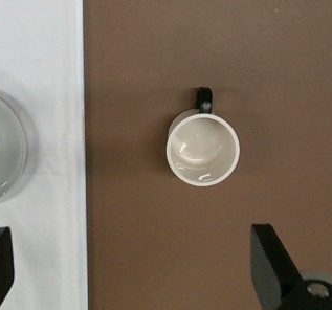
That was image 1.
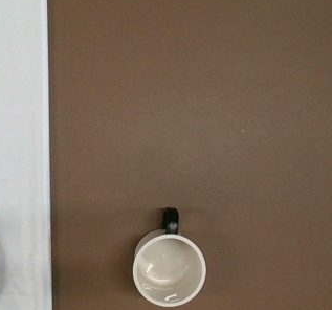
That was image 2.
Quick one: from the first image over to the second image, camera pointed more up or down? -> up
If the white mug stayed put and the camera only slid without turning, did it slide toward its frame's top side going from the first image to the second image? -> yes
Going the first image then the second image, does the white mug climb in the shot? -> no
